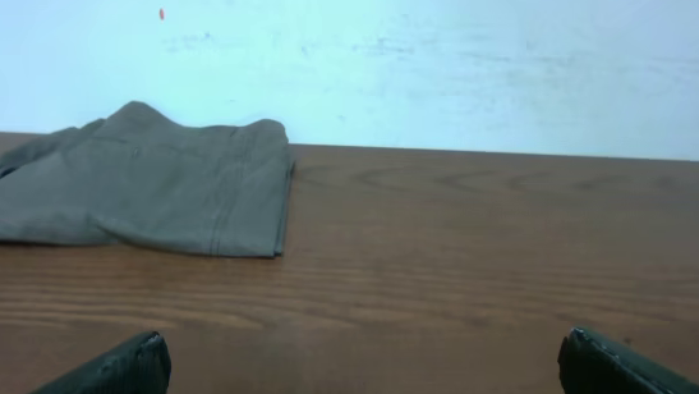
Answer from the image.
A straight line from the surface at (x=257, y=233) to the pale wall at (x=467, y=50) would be 36.9 centimetres long.
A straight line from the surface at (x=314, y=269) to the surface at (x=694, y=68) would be 61.3 centimetres long.
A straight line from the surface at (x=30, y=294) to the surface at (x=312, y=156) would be 33.7 centimetres long.
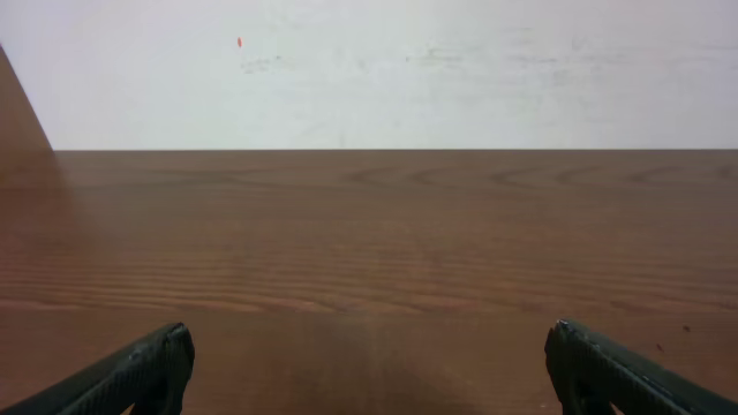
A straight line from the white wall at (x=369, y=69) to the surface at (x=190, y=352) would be 50.2 centimetres long.
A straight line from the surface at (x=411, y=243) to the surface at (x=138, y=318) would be 25.7 centimetres long.
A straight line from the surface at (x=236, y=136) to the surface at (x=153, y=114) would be 12.9 centimetres long.
